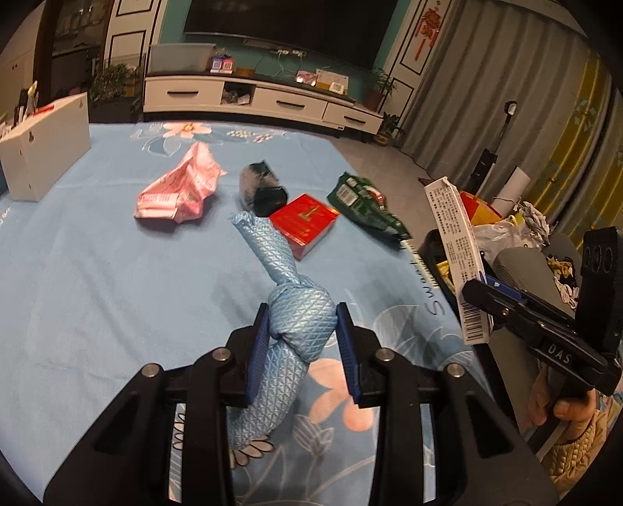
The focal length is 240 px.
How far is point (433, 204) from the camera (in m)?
0.167
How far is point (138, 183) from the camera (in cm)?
27.2
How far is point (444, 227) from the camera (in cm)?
16.1
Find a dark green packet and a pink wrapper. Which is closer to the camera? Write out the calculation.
Dark green packet: at (355, 197), depth: about 32.9 cm
Pink wrapper: at (174, 197), depth: about 22.2 cm
Depths: 22.2 < 32.9
Answer: pink wrapper
